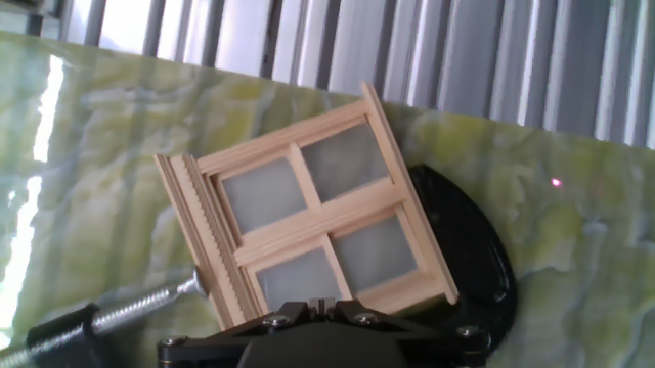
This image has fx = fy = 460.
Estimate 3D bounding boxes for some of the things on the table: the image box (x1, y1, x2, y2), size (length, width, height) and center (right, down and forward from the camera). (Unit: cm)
1. black plastic object: [409, 165, 518, 352], [12.0, 6.4, 2.7], [8.9, 4.8, 30.6] cm

